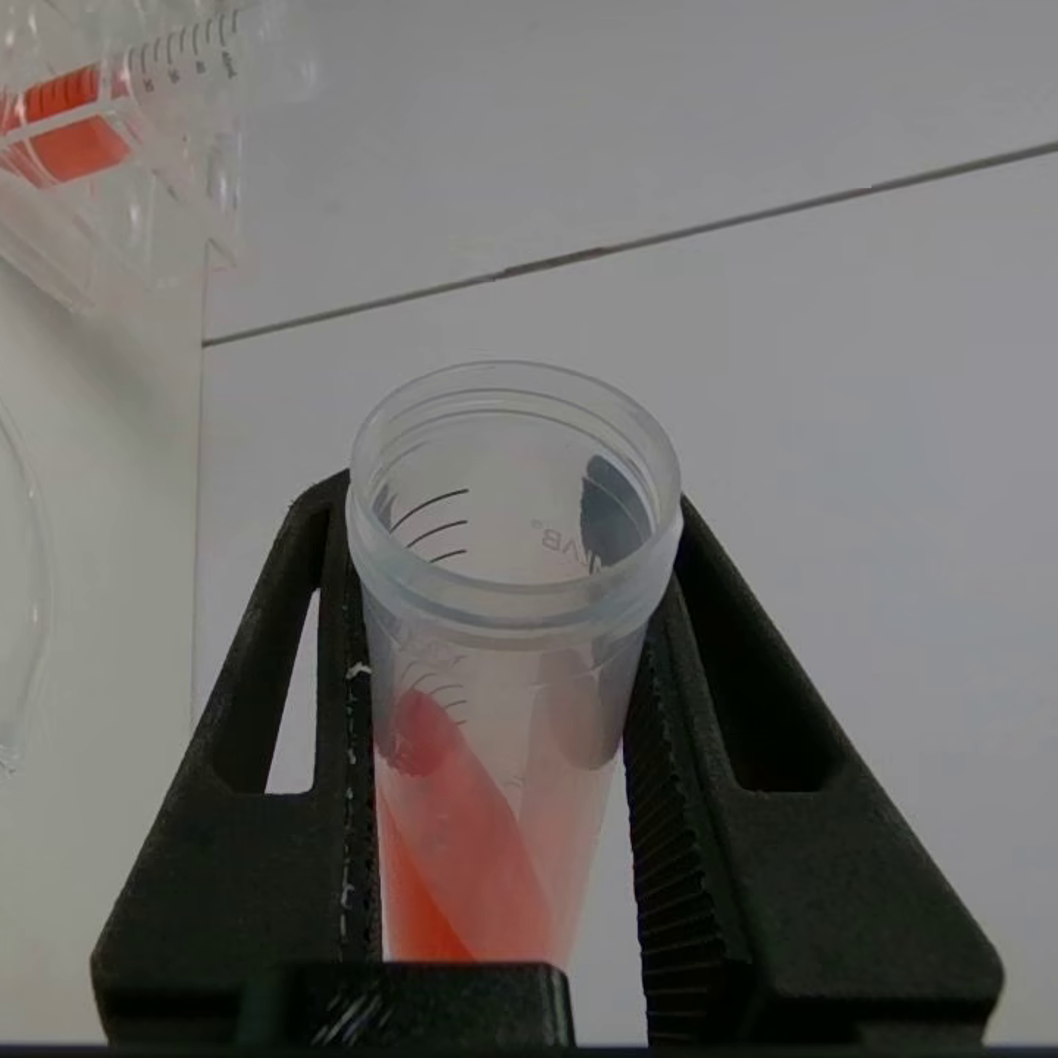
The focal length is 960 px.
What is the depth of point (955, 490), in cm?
33.9
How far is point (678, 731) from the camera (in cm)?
8.9
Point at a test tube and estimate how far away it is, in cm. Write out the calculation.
Position in the image: (510, 648)
Edge pixels: (368, 655), (637, 669)
Size in the image = √((637 − 368)² + (669 − 655)²) = 269 px
Physical size ≈ 2.8 cm
Distance from the camera = focal length × physical size / size in the image = 960 × 2.8 / 269 = 10.0 cm
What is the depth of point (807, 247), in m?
0.385
